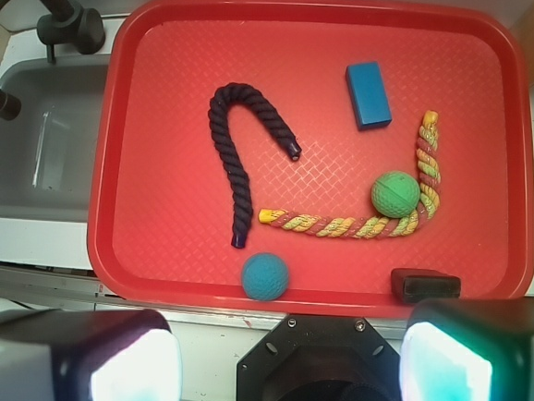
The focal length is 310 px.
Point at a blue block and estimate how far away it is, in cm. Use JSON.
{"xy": [369, 94], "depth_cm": 28.5}
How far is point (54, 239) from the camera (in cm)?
29.7
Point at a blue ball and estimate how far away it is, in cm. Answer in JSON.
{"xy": [265, 275], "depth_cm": 25.5}
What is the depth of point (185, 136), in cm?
30.0
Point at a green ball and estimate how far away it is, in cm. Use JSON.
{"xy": [396, 194], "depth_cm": 25.2}
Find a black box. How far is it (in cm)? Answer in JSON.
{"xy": [425, 285], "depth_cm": 24.0}
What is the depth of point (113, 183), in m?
0.292
